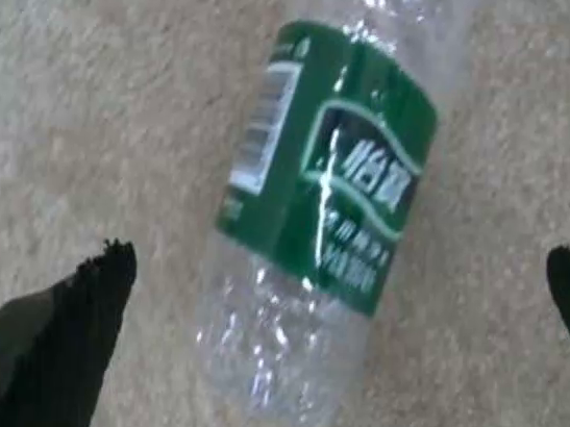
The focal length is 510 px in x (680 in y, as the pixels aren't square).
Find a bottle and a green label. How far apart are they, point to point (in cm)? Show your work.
Bottle: at (369, 52), depth ≈ 15.2 cm
Green label: at (330, 159), depth ≈ 15.0 cm
Gap across the image ≈ 2.7 cm
Depth gap = 15.2 − 15.0 = 0.2 cm
Straight-line distance = √(gap across the image² + depth gap²) = √(2.7² + 0.2²) = 2.7 cm
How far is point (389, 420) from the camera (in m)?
0.216
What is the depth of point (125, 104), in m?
0.216
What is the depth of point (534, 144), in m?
0.205
